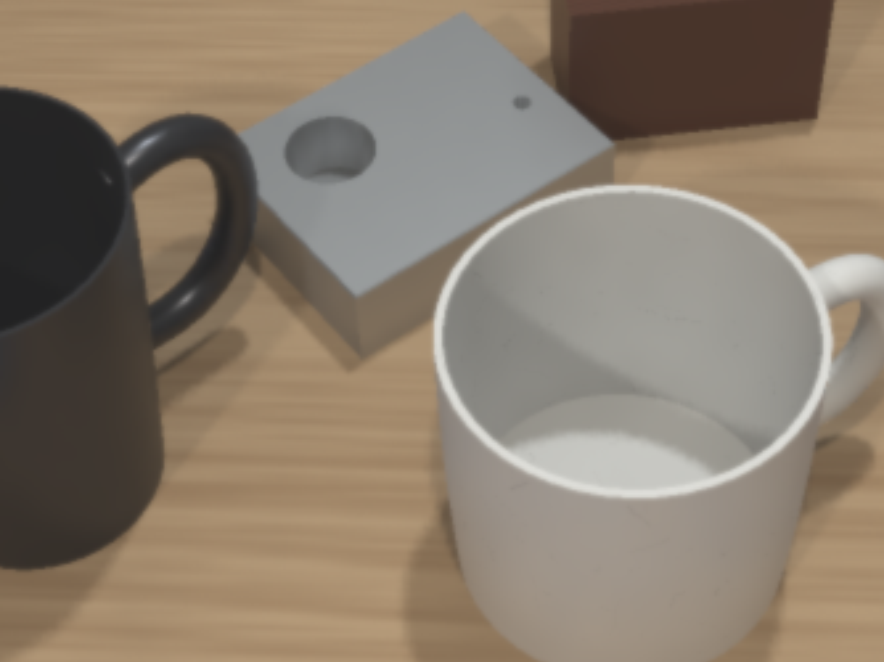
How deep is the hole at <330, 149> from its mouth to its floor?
0.02 metres

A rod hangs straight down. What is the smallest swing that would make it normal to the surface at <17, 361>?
87 degrees

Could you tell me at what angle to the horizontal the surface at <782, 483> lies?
89 degrees

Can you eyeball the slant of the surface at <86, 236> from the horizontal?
86 degrees

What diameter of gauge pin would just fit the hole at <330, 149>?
0.02 metres

